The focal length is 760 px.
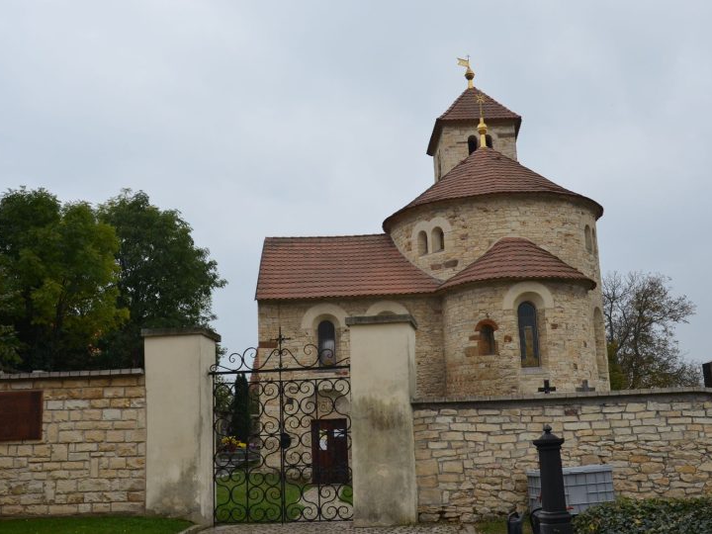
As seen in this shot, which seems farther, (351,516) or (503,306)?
(503,306)

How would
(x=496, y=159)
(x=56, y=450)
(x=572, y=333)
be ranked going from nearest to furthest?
(x=56, y=450)
(x=572, y=333)
(x=496, y=159)

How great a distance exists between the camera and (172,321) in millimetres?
37238

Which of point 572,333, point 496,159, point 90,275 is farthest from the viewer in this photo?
point 90,275

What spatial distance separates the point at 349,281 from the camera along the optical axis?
2337 cm

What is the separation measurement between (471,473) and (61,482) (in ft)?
19.1

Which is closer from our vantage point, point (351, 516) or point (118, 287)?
point (351, 516)

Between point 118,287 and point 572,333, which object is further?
point 118,287

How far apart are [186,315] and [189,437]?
28442mm

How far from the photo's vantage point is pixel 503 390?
20.0m

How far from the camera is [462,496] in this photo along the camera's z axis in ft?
35.7

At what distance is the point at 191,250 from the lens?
1589 inches

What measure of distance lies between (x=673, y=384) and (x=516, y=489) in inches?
1112

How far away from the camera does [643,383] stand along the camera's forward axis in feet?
121

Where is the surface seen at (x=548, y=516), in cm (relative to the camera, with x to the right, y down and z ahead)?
(174, 225, 687)

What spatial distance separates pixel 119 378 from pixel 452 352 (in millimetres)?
11853

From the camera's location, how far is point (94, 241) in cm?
3466

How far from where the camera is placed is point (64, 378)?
11098 millimetres

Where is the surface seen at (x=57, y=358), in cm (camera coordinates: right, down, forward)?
(-1315, 404, 3396)

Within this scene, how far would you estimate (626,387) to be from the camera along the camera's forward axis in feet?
114

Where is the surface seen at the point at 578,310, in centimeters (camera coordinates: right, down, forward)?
(606, 117, 2069)

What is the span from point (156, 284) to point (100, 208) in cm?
639

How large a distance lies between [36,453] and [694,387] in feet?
31.1
